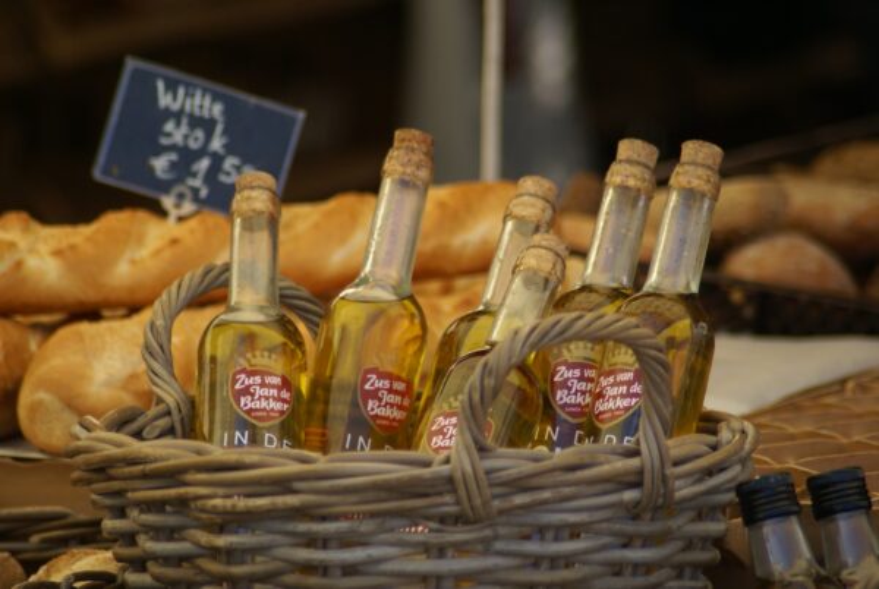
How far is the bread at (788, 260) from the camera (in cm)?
610.0
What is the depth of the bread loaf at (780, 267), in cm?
610.0
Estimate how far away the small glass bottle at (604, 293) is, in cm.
500.0
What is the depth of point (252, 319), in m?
4.94
